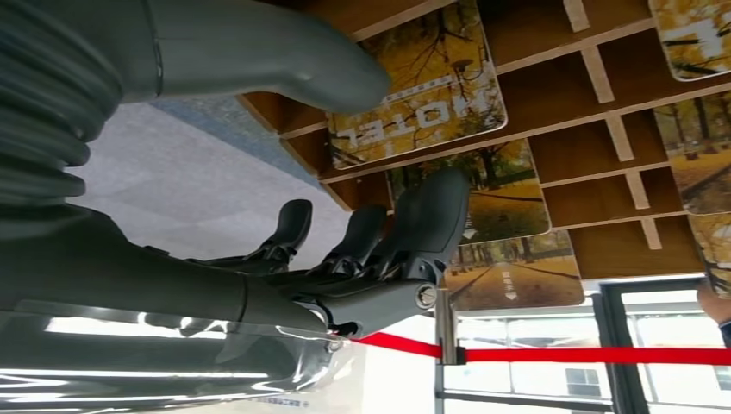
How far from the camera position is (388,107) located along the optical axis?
144 mm

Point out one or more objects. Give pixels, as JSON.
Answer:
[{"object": "ribbed cover", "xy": [51, 130]}]
